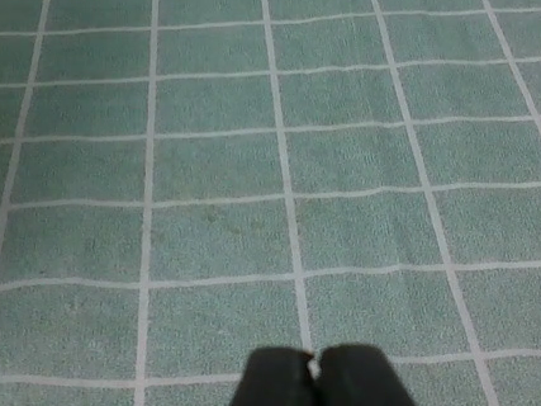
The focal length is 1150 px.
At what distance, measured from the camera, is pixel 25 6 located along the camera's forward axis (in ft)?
1.64

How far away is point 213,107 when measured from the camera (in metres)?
0.43

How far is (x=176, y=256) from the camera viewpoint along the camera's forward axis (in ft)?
1.21

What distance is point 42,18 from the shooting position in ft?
1.61

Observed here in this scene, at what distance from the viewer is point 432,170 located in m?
0.40

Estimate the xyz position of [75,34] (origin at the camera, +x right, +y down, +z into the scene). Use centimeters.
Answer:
(-8.2, -7.1, 47.9)

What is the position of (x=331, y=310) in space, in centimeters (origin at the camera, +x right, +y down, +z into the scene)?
(1.8, 3.2, 34.8)

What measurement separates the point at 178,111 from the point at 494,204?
126 mm

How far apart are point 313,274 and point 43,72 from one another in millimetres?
159

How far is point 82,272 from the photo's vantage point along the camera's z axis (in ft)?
1.19

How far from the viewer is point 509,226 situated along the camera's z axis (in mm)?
377

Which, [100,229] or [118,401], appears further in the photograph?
[100,229]

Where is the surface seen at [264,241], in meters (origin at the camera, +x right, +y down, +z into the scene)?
(-0.002, 0.012, 0.373)

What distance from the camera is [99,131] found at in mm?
424

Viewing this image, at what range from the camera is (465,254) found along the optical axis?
0.36 meters

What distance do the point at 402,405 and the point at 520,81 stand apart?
35.9cm

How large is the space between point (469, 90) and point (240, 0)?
118 millimetres

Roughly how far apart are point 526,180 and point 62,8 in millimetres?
220

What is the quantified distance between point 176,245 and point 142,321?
0.04 meters
